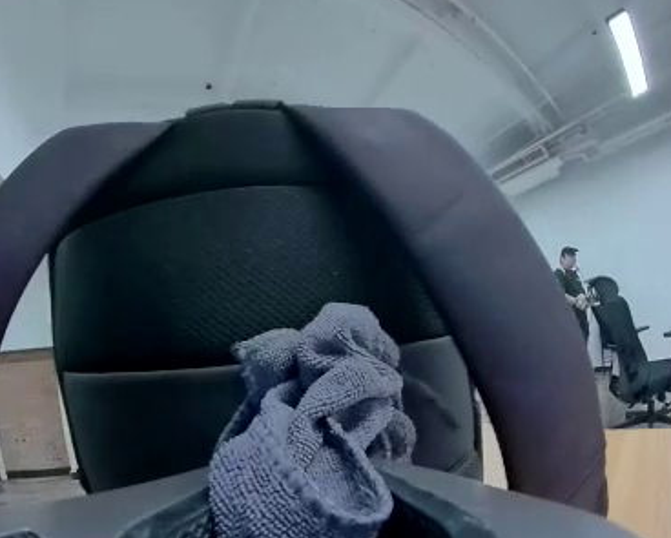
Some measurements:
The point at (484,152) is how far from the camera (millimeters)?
Somewhere near 3919 millimeters.
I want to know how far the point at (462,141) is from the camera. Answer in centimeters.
It's 368.3 centimeters away.
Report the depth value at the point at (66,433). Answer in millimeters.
The camera is 1696 millimeters from the point at (66,433).
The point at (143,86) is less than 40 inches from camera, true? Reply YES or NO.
NO
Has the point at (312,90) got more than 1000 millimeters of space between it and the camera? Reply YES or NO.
YES
